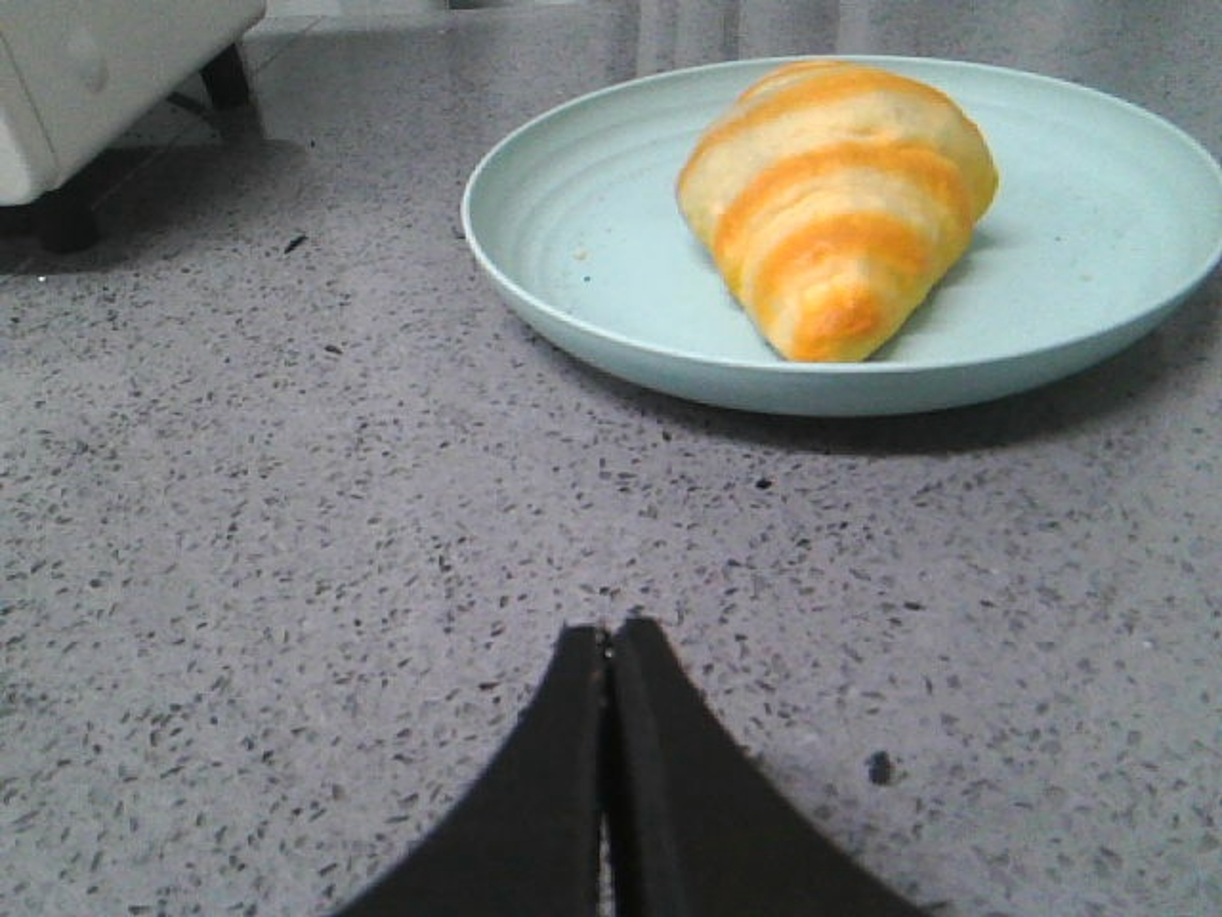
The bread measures 7.3 cm across.
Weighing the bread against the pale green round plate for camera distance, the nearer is the bread.
